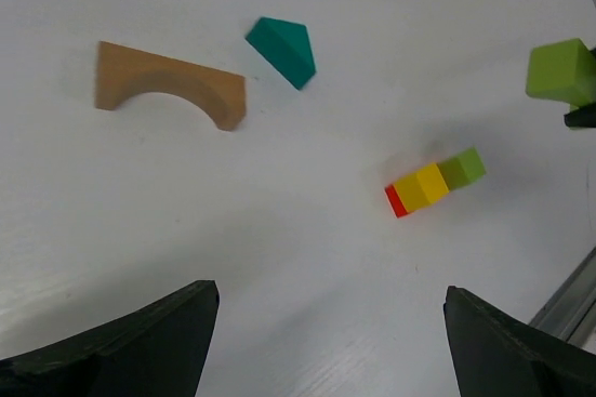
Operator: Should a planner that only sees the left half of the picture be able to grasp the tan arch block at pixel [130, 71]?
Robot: yes
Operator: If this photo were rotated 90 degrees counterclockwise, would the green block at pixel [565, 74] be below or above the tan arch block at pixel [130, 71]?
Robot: above
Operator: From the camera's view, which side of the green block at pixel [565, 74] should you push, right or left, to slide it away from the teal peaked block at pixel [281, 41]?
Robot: left
